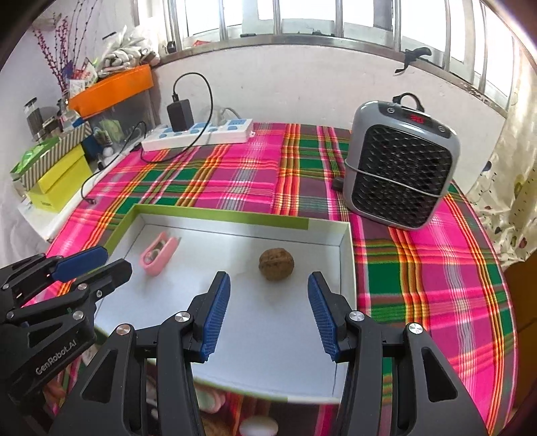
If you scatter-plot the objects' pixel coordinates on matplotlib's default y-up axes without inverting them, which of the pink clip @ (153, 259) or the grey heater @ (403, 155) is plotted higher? The pink clip.
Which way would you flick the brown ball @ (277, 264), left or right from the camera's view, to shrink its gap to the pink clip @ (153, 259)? Left.
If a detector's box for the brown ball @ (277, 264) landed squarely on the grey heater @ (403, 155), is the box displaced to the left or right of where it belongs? Right.
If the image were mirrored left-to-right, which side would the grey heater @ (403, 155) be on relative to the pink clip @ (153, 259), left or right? Left.
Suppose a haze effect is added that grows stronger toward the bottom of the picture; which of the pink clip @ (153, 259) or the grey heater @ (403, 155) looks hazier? The pink clip.
